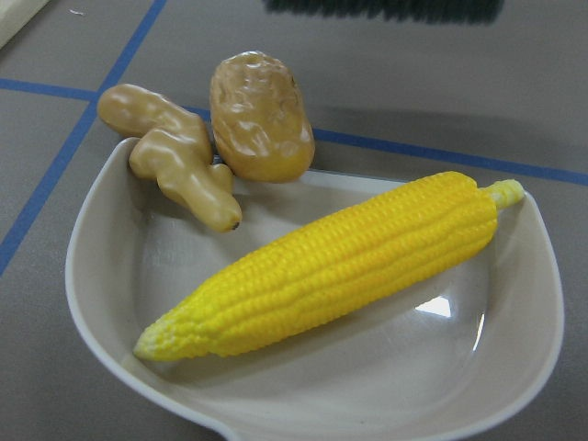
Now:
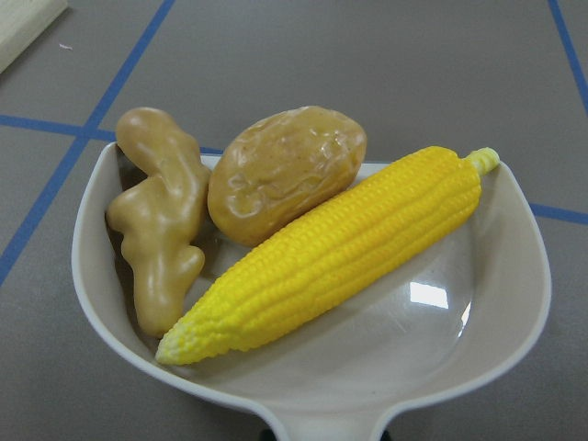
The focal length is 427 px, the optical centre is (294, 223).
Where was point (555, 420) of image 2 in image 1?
out of view
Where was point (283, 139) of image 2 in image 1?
moved
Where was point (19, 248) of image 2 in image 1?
[34, 212]
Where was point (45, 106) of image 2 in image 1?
[57, 70]
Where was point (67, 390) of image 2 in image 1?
[88, 353]
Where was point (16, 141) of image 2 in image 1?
[29, 105]
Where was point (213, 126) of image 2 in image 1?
hidden
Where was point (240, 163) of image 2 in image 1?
moved
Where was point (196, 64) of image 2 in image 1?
[211, 30]
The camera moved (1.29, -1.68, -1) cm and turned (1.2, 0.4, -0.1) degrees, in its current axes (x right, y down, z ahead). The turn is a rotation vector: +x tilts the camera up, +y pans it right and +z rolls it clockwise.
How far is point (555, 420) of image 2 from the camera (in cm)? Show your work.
Match in image 1: out of view, so can't triangulate
Estimated depth ≈ 22.1 cm
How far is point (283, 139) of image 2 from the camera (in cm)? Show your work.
Match in image 1: it moved, so can't triangulate
Estimated depth ≈ 21.5 cm
